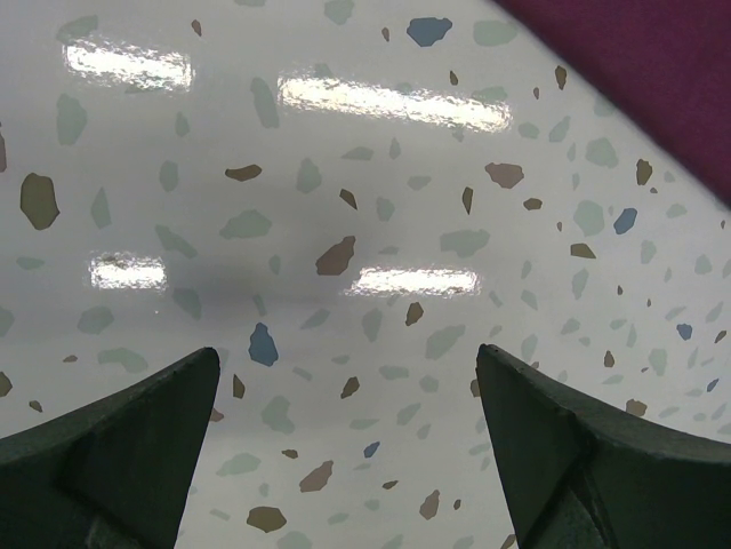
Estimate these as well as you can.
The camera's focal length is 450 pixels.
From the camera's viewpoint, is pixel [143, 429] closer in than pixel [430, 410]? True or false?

true

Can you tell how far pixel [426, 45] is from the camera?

18.3 cm

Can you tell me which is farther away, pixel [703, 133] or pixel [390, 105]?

pixel [703, 133]

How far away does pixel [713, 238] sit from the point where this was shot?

25.7 cm

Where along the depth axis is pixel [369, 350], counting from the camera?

21.8 cm

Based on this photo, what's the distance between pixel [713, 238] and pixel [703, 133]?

6.5 cm

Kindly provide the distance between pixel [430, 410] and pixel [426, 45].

17.6 cm

